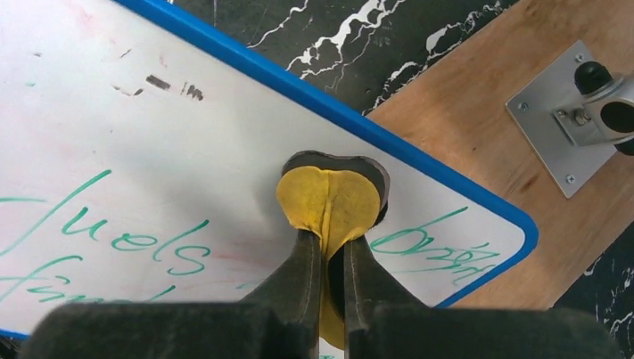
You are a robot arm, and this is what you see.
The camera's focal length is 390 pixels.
1. farther from camera: pixel (x=540, y=179) than pixel (x=603, y=98)? Write 1 for yes and 0 for no.
1
2. Could you estimate how far pixel (x=628, y=257) is from the camera, in cm?
It's about 34.6 cm away.
3. For this photo, is pixel (x=188, y=199) or pixel (x=492, y=187) closer to the camera?
Should be pixel (x=188, y=199).
